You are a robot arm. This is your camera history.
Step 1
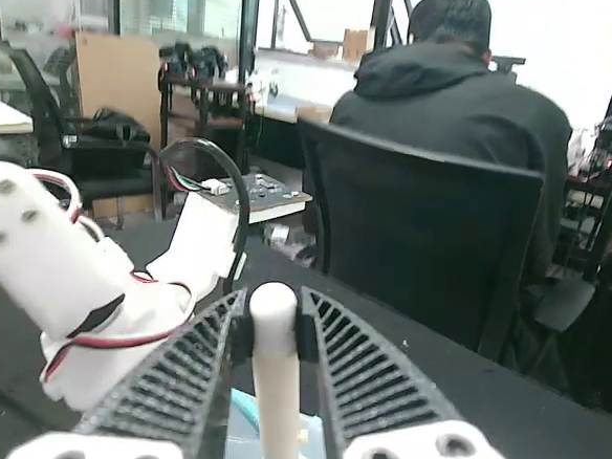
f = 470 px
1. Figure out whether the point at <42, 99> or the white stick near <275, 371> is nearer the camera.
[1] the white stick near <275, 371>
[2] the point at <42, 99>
1
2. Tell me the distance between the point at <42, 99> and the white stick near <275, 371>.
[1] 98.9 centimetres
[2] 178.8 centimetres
2
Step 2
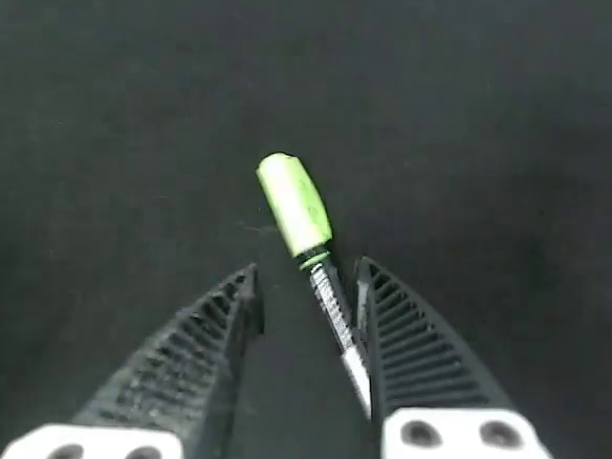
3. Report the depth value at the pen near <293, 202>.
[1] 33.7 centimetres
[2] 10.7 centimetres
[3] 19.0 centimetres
3
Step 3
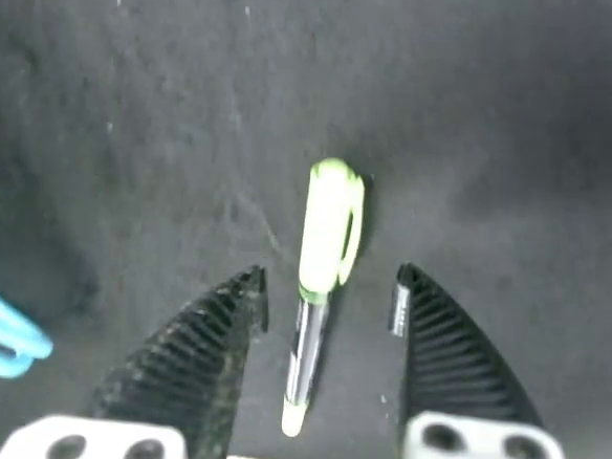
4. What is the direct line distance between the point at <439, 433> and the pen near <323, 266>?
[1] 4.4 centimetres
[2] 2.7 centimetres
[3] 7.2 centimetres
3
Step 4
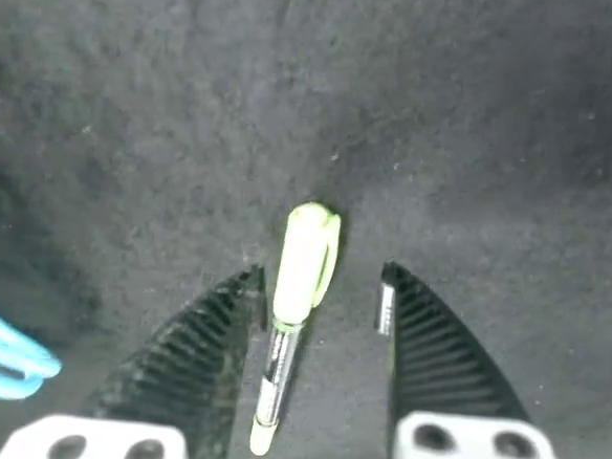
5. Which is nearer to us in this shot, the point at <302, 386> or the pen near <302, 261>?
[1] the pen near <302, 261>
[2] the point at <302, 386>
1
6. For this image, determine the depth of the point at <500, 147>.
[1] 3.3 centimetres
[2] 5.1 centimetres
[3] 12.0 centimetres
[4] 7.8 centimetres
3
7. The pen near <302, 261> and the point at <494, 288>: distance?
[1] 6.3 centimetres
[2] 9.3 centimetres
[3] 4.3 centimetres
1
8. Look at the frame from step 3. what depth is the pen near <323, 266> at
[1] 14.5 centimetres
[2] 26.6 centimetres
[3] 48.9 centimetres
1
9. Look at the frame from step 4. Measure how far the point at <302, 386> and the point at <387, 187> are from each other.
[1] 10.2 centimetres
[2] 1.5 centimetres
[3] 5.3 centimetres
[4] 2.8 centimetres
1
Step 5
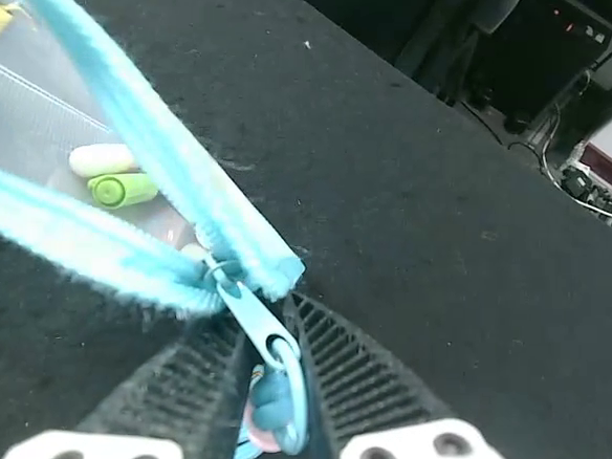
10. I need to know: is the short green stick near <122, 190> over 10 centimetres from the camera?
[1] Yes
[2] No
1
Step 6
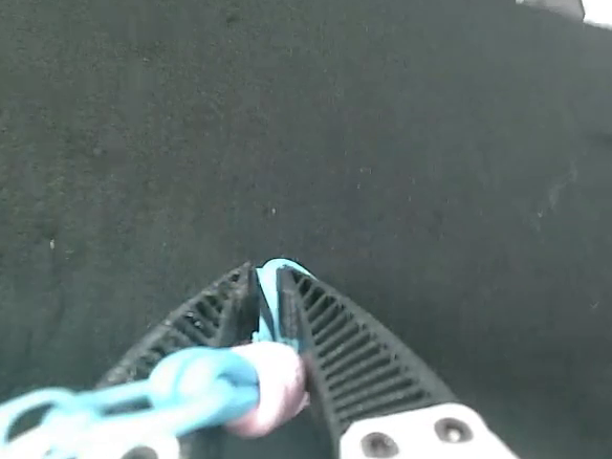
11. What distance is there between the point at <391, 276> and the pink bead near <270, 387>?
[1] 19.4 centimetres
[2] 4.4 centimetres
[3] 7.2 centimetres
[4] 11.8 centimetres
4
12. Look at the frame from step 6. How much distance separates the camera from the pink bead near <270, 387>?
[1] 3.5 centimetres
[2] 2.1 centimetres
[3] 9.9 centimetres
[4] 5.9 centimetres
3
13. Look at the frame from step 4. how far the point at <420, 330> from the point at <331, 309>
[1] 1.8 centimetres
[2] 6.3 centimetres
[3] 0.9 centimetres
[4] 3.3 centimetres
2
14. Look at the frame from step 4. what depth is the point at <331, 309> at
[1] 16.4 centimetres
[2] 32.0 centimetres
1
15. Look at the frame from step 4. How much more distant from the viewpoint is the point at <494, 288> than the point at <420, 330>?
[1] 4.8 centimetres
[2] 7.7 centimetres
1
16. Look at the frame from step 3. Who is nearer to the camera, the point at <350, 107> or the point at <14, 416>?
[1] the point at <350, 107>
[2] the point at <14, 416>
1
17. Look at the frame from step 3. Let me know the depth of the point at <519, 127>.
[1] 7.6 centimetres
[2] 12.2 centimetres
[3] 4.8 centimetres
2
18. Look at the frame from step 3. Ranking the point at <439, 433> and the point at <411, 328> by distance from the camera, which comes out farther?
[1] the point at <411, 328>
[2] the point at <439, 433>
1
